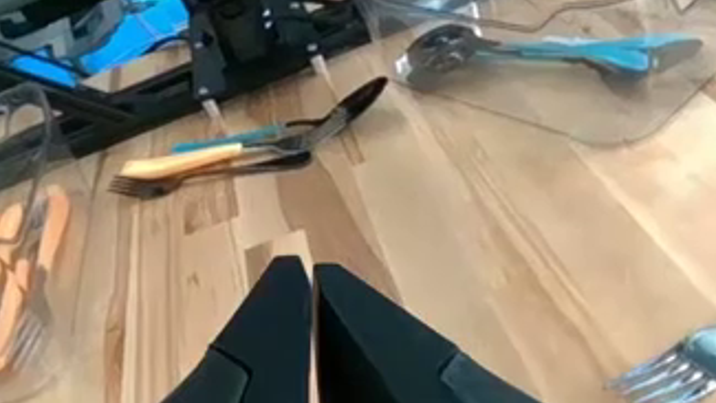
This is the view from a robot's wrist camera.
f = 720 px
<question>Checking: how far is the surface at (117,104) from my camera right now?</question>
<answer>65.6 cm.</answer>
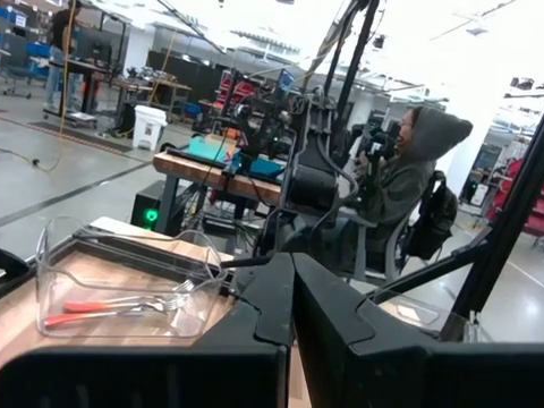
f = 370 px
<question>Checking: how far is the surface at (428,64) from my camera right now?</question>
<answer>487.3 cm.</answer>
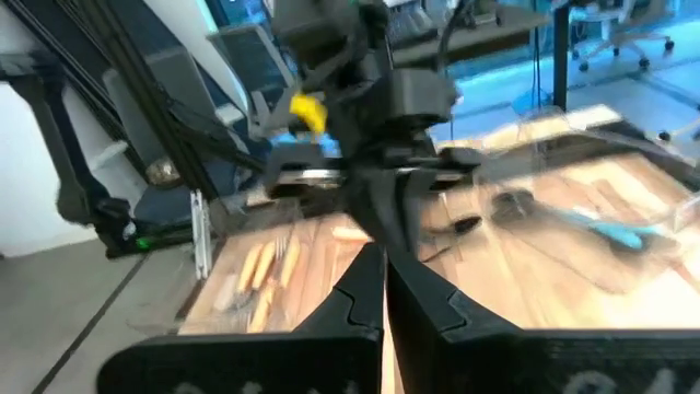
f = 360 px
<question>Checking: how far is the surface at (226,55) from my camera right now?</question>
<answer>215.8 cm.</answer>
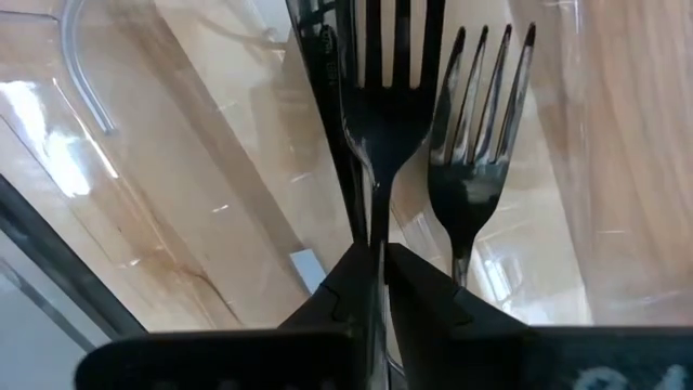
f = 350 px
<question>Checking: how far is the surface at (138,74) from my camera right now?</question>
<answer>10.5 cm.</answer>
